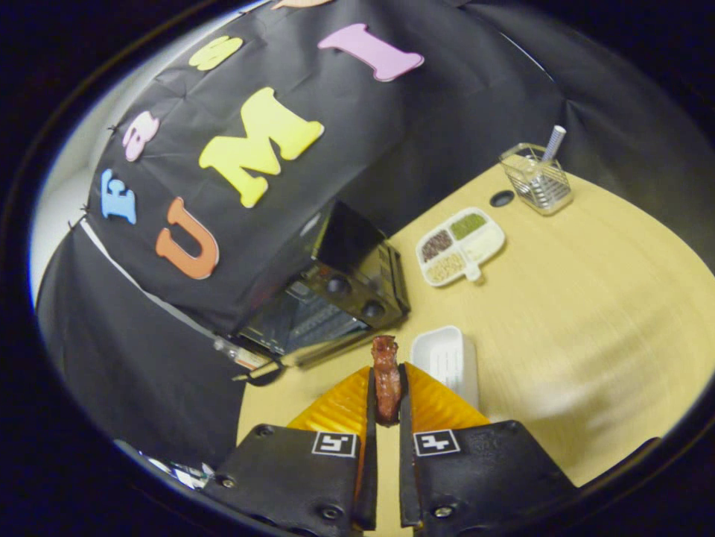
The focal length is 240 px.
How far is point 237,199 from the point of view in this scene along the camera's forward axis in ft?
2.193

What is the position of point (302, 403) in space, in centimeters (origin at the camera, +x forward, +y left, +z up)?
(46.3, 14.1, -35.4)

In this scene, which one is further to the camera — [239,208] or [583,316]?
[239,208]

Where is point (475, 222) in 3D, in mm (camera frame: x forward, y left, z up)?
(410, -222, 102)

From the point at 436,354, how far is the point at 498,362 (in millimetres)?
83

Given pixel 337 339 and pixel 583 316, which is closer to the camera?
pixel 583 316

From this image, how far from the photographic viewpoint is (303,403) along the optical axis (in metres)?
0.455

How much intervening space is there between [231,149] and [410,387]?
2.629 ft

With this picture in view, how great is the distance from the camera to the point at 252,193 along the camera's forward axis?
2.160ft

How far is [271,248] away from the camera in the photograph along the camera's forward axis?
2.492ft

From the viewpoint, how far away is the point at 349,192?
64.7cm

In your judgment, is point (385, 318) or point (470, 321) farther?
point (385, 318)

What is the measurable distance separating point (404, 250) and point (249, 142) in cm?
59.0

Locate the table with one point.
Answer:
(598,321)

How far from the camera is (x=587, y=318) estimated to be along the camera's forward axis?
0.522 ft

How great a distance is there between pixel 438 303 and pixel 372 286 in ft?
0.387

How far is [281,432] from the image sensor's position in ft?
0.210

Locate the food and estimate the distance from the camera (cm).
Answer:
[386,376], 10.7 cm

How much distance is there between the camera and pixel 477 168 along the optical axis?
22.58 inches
